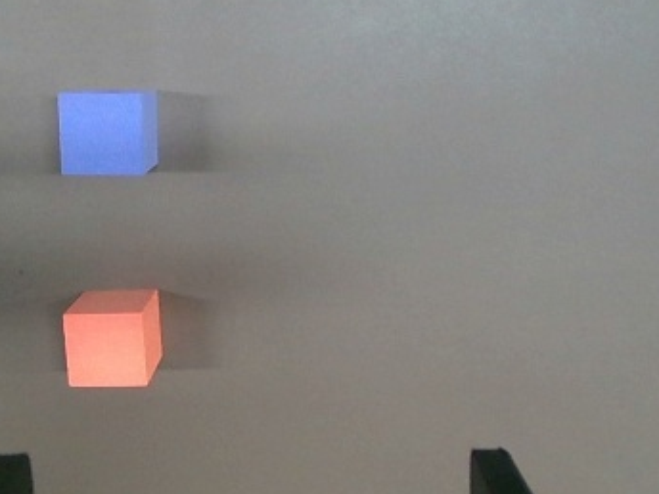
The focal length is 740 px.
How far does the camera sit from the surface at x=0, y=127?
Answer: roughly 582 millimetres
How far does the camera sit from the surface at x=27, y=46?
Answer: roughly 565 millimetres
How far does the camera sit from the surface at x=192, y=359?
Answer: roughly 639 millimetres
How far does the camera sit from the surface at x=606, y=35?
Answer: roughly 572 millimetres
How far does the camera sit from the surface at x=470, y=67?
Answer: roughly 577 millimetres
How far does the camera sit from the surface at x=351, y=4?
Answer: roughly 562 millimetres
